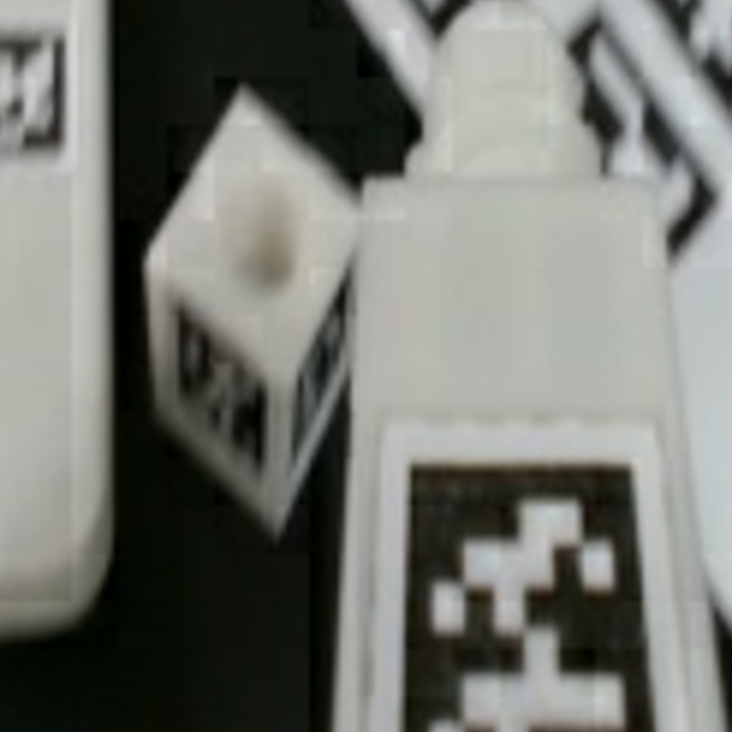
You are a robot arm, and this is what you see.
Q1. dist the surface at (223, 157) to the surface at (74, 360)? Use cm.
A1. It's about 3.5 centimeters.

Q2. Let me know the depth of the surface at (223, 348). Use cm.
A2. I'd say 17.6 centimeters.

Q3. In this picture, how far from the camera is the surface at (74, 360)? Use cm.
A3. Somewhere near 17.8 centimeters.

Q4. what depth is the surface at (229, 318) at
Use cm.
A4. Roughly 17.5 centimeters from the viewpoint.

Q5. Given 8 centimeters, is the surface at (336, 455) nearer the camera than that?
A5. No.

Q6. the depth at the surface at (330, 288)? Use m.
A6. I'd estimate 0.180 meters.

